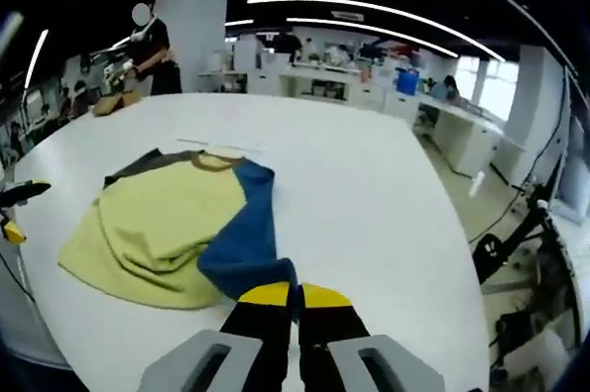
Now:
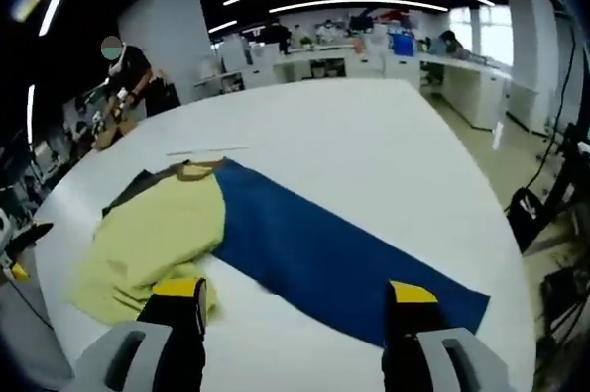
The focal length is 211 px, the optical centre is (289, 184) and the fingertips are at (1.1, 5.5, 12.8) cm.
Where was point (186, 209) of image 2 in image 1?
[206, 196]
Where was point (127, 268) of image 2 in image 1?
[145, 241]
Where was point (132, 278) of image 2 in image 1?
[152, 251]
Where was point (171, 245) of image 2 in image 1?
[191, 227]
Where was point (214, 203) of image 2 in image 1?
[234, 196]
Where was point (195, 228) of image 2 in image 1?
[214, 216]
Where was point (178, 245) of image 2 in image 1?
[198, 228]
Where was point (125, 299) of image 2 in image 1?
[140, 271]
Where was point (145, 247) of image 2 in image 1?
[163, 224]
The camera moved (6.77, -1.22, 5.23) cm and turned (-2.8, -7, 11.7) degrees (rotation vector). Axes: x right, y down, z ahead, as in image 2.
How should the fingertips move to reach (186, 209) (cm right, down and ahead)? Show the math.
Match in image 1: (206, 196)
Lens distortion: too large to triangulate
Depth ~ 30.2 cm
Right of the camera ~ -16.1 cm
Down from the camera ~ 4.0 cm
Offset = (right, down, depth) - fingertips = (-16.1, 4.0, 30.2) - (1.1, 5.5, 12.8) = (-17.2, -1.5, 17.4) cm
Would closing now pinch that exact spot? no
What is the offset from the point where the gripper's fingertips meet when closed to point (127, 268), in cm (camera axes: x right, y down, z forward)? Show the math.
Match in image 1: (145, 241)
Lens distortion: too large to triangulate
Depth ~ 20.1 cm
Right of the camera ~ -21.5 cm
Down from the camera ~ 11.2 cm
Offset = (right, down, depth) - fingertips = (-21.5, 11.2, 20.1) - (1.1, 5.5, 12.8) = (-22.6, 5.7, 7.3) cm
Would closing now pinch that exact spot? no
